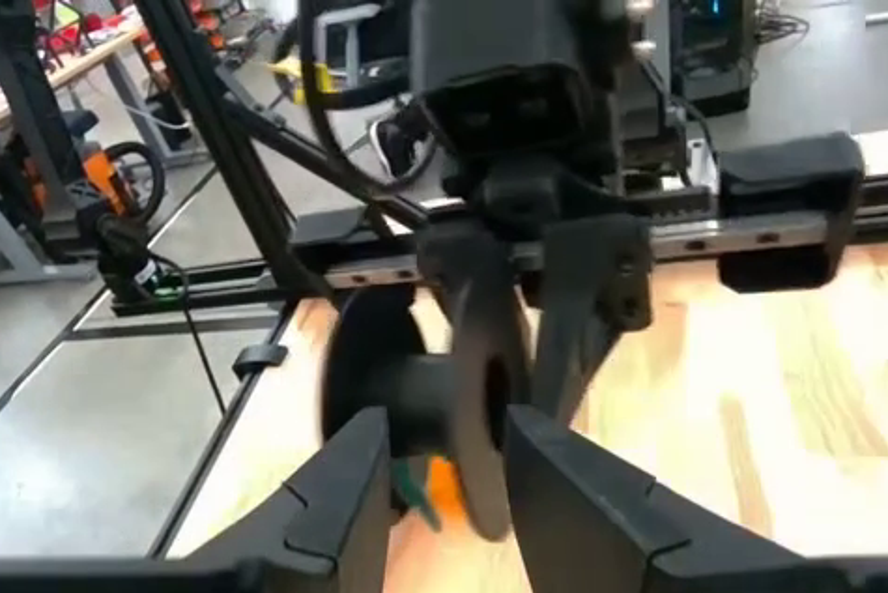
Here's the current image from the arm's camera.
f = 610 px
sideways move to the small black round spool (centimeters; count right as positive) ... 0.4
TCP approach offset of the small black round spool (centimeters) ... 3.2
